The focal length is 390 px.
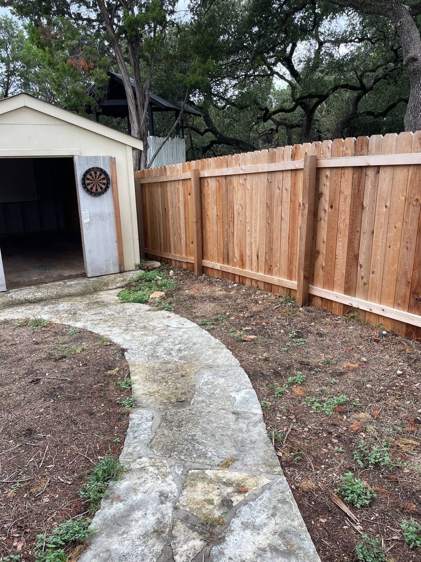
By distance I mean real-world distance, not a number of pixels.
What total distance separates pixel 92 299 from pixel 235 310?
2.33m

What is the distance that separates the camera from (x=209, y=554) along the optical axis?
5.56ft

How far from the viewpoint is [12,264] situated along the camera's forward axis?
8.16 metres

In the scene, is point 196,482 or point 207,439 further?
point 207,439

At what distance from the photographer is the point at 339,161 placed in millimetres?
4035

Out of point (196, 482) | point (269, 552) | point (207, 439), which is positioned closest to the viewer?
point (269, 552)

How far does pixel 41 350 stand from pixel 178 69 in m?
10.6

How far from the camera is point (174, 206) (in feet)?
23.1

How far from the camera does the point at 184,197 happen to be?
669cm

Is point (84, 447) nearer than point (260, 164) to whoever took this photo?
Yes

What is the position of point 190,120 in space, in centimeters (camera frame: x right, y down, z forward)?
(-96, -768, 1867)

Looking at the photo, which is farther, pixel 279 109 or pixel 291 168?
pixel 279 109

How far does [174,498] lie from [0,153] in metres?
5.72

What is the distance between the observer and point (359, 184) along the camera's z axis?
3873mm

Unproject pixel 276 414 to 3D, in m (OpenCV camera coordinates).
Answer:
(0.47, 0.95, 2.78)

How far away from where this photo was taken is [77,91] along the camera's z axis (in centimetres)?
1082

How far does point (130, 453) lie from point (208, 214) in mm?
4448

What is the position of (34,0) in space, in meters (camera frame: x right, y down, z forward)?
(-4.79, -7.63, 10.58)

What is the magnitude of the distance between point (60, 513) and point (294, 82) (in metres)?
17.5

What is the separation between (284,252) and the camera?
194 inches

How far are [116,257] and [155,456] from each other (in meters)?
5.13

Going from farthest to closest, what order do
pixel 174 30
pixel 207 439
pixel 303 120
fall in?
pixel 303 120, pixel 174 30, pixel 207 439

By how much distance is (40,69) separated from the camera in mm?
18562
